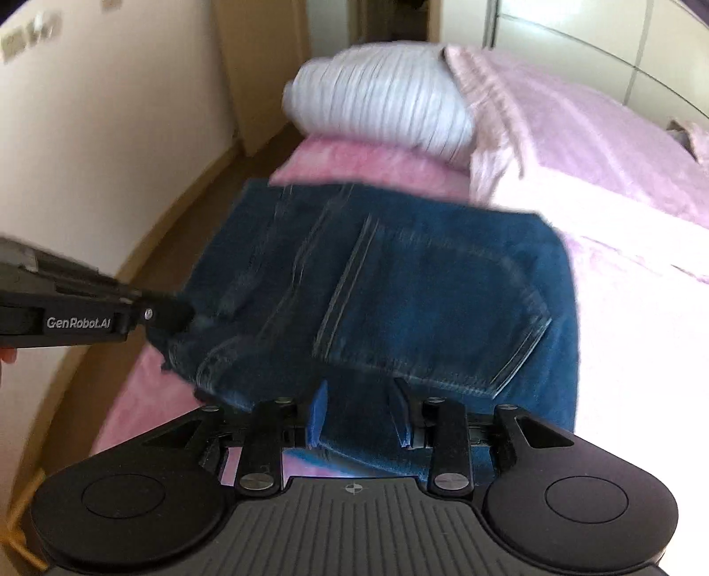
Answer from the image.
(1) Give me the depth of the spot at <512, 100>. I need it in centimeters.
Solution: 39.1 cm
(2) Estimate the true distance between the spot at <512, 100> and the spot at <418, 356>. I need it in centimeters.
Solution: 45.5 cm
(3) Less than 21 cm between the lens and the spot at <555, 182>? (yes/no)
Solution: no
